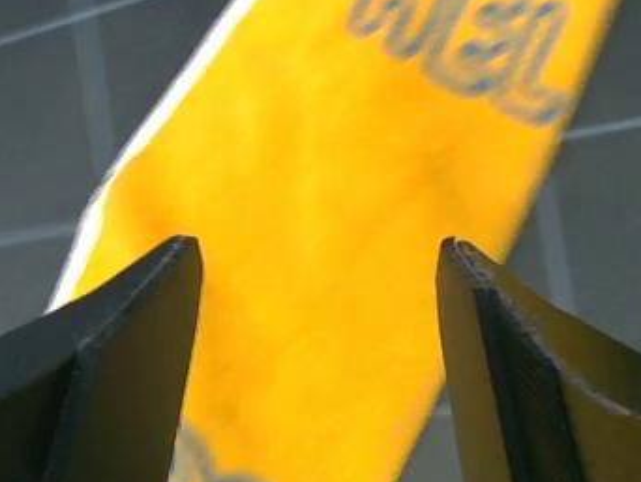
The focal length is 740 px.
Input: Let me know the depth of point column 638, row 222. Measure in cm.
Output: 28.6 cm
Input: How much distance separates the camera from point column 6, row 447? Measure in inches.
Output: 2.5 in
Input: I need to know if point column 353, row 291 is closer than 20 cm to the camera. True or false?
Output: False
